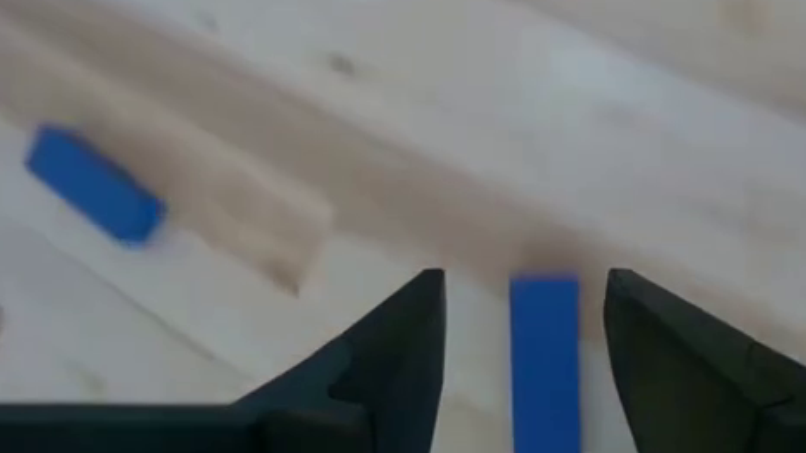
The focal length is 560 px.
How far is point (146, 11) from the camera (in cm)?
28.1
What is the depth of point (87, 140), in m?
0.286
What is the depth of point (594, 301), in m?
0.216
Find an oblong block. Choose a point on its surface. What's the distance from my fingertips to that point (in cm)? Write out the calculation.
Where the fingertips would meet: at (529, 298), depth ≈ 10.9 cm
Oblong block: at (545, 374), depth ≈ 20.8 cm
Forward = object depth - fingertip depth = 20.8 - 10.9 = 9.9 cm
Right of the fingertips ≈ 1.6 cm
Down from the fingertips ≈ 4.5 cm
Distance = sqrt(forward^2 + right^2 + down^2) = sqrt(9.9^2 + 1.6^2 + 4.5^2) = 11.0 cm
